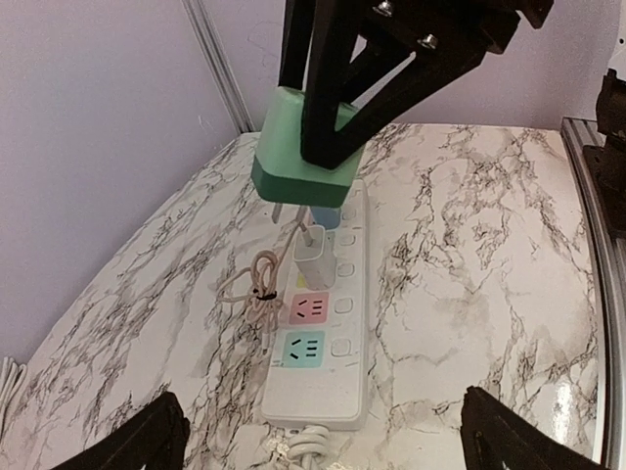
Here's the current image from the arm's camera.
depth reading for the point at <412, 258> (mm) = 339
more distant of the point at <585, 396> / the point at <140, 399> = point at <140, 399>
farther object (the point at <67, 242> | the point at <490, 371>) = point at <67, 242>
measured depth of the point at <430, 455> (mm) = 194
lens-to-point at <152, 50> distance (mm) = 547
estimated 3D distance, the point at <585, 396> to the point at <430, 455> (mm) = 131
